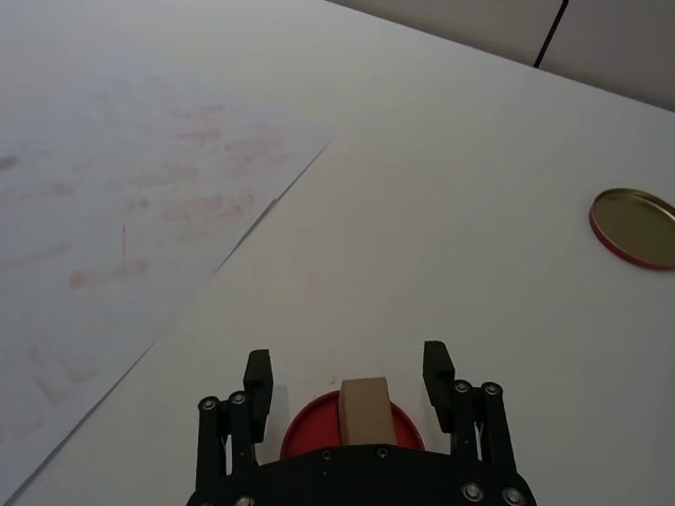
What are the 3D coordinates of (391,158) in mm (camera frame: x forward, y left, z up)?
(314, -42, 72)

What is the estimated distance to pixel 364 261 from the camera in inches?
10.15

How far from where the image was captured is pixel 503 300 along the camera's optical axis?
24.8 centimetres

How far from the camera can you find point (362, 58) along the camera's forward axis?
0.39 meters

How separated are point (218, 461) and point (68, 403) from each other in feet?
0.37

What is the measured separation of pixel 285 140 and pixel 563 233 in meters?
0.21

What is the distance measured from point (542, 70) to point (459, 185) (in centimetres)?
20.1

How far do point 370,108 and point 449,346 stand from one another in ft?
0.70

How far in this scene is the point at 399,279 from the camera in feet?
0.83

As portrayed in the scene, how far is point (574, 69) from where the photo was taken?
392mm

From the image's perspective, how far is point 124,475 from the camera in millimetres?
181

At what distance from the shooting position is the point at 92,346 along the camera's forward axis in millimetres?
213

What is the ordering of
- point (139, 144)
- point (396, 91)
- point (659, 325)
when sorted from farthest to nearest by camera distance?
point (396, 91), point (139, 144), point (659, 325)

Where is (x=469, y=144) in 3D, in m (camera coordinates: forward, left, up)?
(0.330, -0.107, 0.086)

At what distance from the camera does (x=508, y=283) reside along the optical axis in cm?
25.6

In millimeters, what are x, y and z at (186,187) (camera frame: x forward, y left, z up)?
(282, 102, 45)

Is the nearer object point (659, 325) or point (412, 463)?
point (412, 463)

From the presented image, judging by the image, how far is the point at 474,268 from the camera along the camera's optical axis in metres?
0.26

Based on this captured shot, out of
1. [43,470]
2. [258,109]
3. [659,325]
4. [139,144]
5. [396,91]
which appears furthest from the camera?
[396,91]

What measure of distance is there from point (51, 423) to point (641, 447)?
0.28 metres

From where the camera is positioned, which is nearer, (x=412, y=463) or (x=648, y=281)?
(x=412, y=463)

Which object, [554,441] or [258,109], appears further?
[258,109]

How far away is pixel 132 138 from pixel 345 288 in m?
0.20
